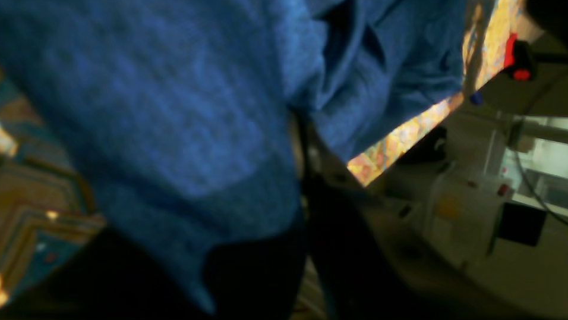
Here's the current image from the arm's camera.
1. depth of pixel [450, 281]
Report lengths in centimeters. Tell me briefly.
The camera sees pixel [450, 281] at a depth of 6.0cm.
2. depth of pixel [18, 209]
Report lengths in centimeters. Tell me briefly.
The camera sees pixel [18, 209] at a depth of 10.7cm.
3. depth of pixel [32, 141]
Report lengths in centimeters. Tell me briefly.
The camera sees pixel [32, 141] at a depth of 10.4cm.
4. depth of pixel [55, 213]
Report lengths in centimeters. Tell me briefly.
The camera sees pixel [55, 213] at a depth of 11.6cm.
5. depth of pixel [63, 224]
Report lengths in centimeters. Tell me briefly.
The camera sees pixel [63, 224] at a depth of 12.0cm.
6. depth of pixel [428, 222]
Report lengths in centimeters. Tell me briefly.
The camera sees pixel [428, 222] at a depth of 279.8cm.
